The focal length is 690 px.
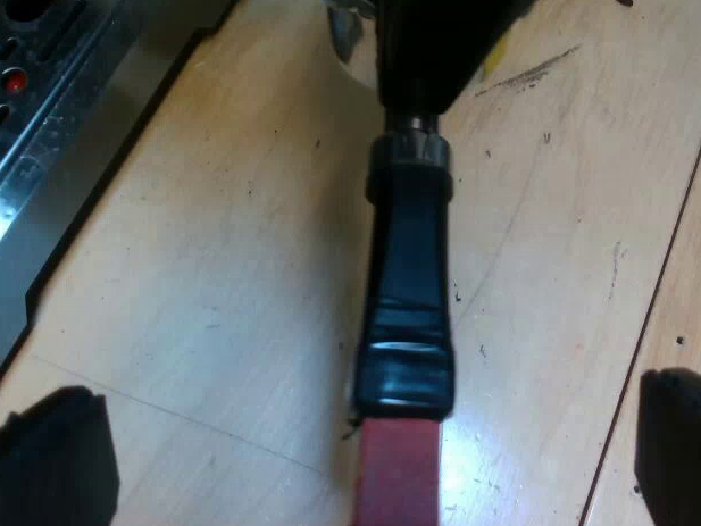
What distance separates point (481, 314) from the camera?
0.310 m

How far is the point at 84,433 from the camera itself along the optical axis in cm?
10.8

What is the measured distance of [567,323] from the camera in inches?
12.17

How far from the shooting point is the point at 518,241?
0.324m

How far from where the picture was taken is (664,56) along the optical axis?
36.5 centimetres

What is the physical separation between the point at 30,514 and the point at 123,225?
248mm

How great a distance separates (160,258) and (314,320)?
7.7 cm

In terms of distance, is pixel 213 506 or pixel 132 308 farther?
pixel 132 308

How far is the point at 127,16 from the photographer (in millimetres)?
305

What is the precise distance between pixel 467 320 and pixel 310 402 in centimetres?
7.9

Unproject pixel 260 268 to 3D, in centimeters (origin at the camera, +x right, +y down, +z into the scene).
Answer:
(-4.1, 0.3, 31.8)

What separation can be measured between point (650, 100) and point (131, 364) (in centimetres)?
28.4

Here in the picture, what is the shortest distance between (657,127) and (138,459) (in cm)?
29.1

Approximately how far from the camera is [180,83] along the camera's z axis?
0.356m

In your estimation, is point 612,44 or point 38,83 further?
point 612,44

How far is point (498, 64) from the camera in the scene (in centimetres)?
36.1

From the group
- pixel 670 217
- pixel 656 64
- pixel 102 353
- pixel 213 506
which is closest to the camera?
pixel 213 506

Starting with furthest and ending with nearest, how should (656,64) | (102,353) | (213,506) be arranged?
(656,64)
(102,353)
(213,506)

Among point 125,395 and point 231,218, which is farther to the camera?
point 231,218

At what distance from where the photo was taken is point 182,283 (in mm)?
315

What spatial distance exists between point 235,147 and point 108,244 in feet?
0.251

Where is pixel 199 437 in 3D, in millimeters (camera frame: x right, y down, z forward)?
(-63, 73, 289)

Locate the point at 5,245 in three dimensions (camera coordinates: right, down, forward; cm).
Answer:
(-13.3, -0.7, 26.9)
